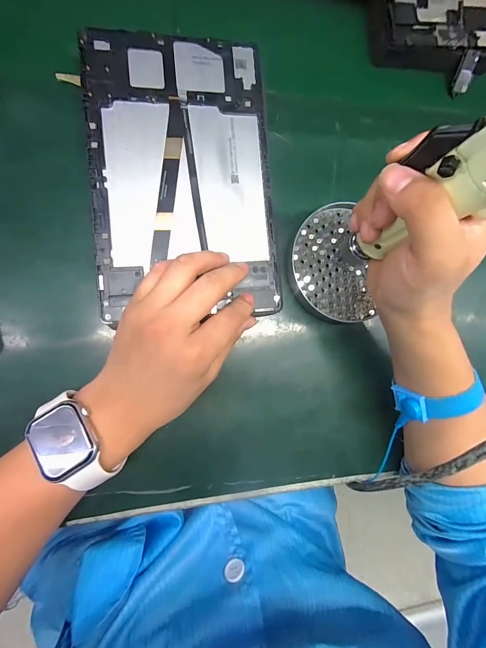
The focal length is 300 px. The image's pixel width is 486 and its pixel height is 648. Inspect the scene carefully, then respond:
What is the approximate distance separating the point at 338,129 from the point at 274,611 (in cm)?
46.5

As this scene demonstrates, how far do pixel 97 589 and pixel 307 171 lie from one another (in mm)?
443

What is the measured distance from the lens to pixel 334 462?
29.9cm

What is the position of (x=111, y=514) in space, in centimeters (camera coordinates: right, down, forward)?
(-11.3, 16.3, 25.7)

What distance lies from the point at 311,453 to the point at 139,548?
182 mm

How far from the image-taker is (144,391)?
20.6 cm

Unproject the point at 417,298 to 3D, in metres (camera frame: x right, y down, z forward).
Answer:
(0.113, -0.017, 0.194)

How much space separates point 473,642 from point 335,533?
204 millimetres

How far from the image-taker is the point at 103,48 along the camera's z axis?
244 mm

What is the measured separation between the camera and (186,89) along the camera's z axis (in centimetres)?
25.5

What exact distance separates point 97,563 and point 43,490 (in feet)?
0.39

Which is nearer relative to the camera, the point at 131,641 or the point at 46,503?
the point at 46,503

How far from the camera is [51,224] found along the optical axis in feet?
0.92

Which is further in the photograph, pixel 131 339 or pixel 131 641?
pixel 131 641

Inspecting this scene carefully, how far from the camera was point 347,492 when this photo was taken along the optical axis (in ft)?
3.59

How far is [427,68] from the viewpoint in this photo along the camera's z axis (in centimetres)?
32.9

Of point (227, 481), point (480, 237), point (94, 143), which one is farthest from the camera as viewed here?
point (227, 481)

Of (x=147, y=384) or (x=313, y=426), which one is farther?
(x=313, y=426)

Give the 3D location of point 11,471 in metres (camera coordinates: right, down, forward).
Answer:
(-0.160, 0.102, 0.208)

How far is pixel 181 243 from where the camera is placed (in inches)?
10.00

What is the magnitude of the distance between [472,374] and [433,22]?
1.181 feet

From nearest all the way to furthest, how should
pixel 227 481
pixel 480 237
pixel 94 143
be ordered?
pixel 480 237 → pixel 94 143 → pixel 227 481

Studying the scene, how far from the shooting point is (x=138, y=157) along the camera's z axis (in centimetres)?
24.8
